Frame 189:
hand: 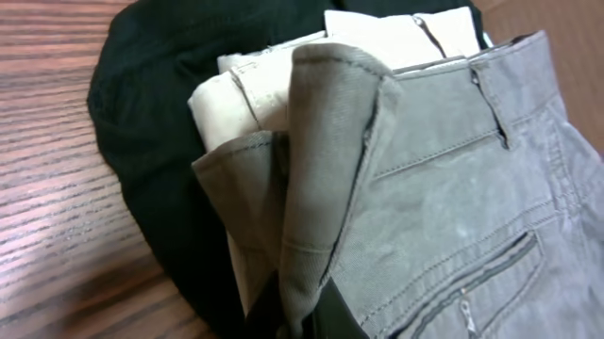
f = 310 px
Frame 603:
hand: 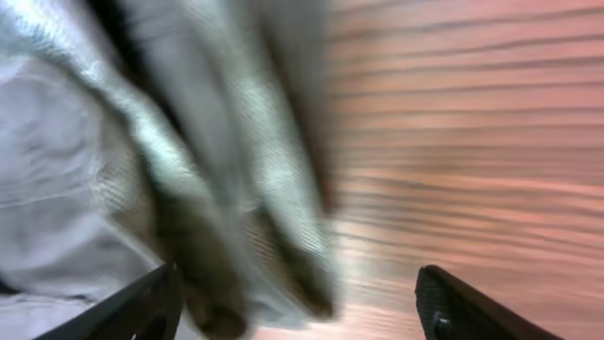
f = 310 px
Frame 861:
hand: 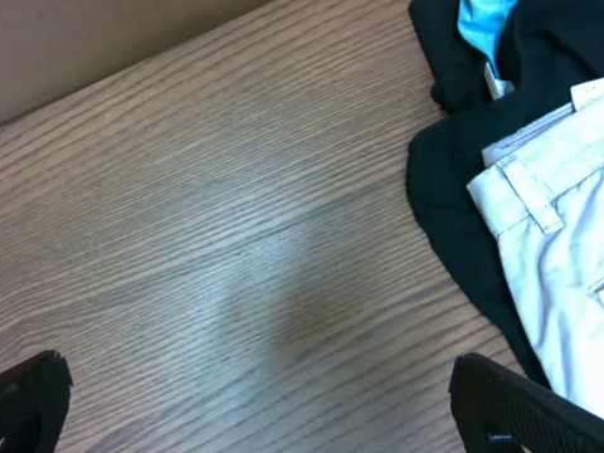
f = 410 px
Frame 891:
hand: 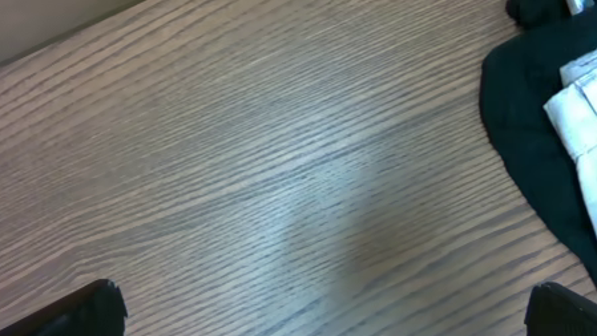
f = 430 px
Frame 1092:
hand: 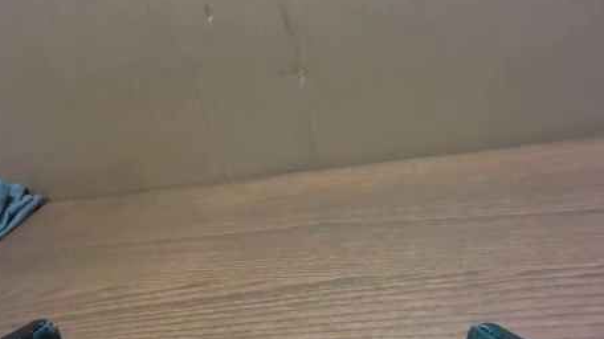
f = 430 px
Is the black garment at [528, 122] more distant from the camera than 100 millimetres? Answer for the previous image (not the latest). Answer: Yes
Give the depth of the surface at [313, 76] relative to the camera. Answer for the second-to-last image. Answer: 310 millimetres
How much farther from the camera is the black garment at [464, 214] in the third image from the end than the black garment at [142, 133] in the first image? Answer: 169 millimetres
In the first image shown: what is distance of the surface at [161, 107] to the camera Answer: 133 millimetres
